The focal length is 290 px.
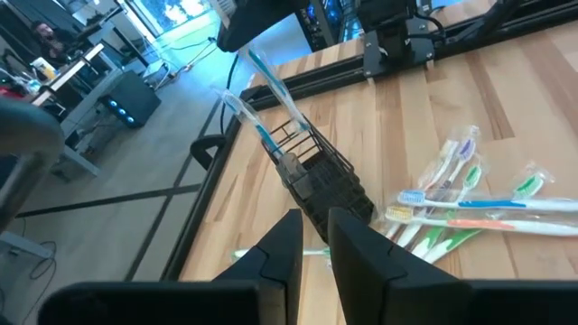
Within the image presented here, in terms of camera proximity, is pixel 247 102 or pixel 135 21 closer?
pixel 247 102

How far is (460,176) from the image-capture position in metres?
0.364

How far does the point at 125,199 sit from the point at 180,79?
1.984 meters

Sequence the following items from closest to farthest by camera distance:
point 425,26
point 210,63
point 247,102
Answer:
point 425,26, point 247,102, point 210,63

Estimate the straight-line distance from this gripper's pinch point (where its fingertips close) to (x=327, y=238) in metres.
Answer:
0.285

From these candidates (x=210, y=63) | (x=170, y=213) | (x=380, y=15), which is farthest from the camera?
(x=210, y=63)

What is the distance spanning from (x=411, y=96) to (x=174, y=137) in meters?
2.683

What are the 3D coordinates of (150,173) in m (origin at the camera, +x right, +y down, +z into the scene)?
(-1.243, 0.075, 2.576)

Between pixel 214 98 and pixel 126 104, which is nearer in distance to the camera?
pixel 214 98

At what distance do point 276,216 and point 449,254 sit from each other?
0.244 m

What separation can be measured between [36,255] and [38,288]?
1.290 feet

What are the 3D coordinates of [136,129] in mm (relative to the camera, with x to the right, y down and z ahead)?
(-1810, -421, 3416)

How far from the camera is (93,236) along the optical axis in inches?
92.22

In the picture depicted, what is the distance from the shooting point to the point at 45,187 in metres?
3.514

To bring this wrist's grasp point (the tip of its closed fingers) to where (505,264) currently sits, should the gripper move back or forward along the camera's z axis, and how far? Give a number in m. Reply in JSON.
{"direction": "forward", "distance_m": 0.175}

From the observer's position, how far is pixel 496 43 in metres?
0.485

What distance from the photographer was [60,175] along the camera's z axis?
11.098 ft

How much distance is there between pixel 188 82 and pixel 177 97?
11.30 inches

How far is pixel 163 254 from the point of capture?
1825 millimetres

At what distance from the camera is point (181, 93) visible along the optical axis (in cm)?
351.8

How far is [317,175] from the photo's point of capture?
0.377 meters

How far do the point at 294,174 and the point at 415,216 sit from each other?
151 millimetres

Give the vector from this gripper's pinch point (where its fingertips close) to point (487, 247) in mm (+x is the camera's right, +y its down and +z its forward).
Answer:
(194, 67, 191)

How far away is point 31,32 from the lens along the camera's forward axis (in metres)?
3.015

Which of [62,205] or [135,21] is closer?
[62,205]

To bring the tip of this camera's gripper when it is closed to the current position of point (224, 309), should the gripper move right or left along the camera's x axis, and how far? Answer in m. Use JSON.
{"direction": "left", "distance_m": 0.018}

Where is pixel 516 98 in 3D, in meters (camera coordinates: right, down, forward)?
(0.312, -0.092, 0.401)
